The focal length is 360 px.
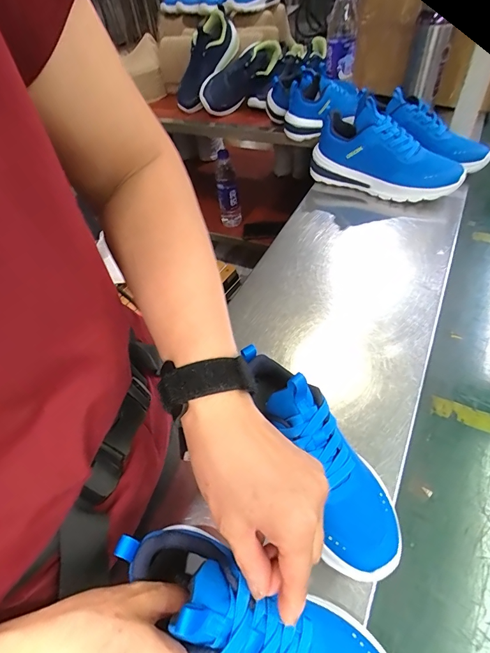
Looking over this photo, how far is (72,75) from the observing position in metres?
0.211

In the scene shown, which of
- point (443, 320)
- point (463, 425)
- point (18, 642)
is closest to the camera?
point (18, 642)

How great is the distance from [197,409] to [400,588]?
0.261 meters

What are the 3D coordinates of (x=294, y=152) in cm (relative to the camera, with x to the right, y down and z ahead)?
(16.0, -56.1, 115.4)

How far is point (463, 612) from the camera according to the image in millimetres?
295

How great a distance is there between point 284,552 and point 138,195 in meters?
0.235

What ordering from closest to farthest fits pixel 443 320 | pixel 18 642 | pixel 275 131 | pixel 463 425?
pixel 18 642, pixel 463 425, pixel 443 320, pixel 275 131

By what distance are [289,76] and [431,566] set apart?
1.003 meters

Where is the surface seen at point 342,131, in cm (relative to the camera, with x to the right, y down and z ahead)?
(18.0, -36.2, 66.1)

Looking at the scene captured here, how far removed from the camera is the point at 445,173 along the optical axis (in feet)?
2.150

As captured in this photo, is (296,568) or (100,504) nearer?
(296,568)

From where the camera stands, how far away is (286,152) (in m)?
1.189

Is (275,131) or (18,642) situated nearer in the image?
(18,642)

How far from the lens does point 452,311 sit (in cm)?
50.2

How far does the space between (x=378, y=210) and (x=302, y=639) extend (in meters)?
0.653

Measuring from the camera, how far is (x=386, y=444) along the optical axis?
0.362 m

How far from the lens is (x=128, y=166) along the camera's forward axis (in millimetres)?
243

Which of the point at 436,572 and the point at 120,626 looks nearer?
the point at 120,626

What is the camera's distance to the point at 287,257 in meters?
0.568

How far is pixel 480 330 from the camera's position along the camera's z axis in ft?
1.587

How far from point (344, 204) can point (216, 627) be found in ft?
2.249

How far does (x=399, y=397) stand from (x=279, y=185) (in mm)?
1048

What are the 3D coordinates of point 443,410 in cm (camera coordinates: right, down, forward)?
(23.0, 9.7, 41.3)
